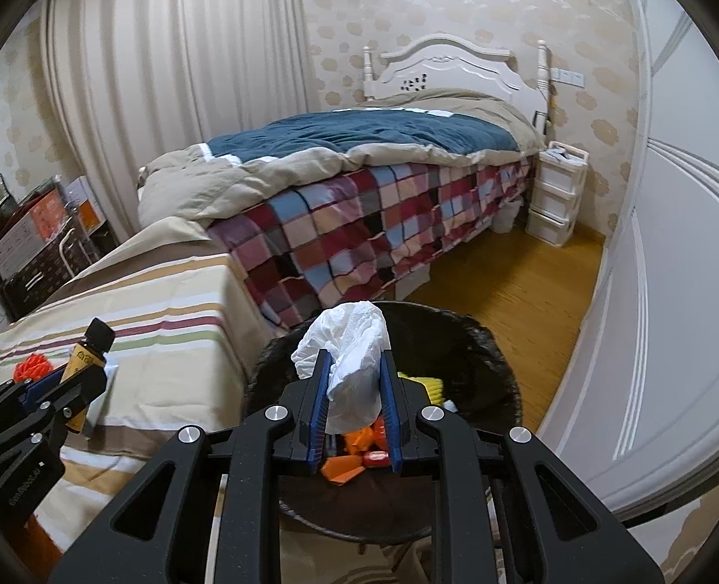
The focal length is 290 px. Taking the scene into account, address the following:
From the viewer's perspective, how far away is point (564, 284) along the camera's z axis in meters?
1.168

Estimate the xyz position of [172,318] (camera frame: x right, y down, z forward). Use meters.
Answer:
(-0.195, 0.028, 0.253)

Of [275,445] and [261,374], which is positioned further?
[261,374]

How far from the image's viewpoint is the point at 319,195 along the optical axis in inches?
22.55

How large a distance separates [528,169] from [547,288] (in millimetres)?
698

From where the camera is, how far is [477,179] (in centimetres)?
98.1

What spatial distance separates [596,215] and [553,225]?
0.445m

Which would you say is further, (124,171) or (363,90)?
(363,90)

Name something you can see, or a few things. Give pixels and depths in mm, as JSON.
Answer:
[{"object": "wooden floor", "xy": [509, 286], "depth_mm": 1195}]

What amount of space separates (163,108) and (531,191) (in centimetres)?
244.1

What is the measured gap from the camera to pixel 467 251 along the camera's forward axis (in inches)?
55.73

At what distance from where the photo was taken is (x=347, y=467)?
0.289 meters

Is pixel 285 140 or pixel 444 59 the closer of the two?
pixel 285 140

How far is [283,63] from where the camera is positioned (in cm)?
172.6

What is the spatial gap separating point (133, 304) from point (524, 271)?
4.913 feet

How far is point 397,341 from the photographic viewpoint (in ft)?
1.183

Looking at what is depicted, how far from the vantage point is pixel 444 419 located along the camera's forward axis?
0.073 meters

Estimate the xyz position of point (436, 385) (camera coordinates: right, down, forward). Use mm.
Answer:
(94, 113, 328)
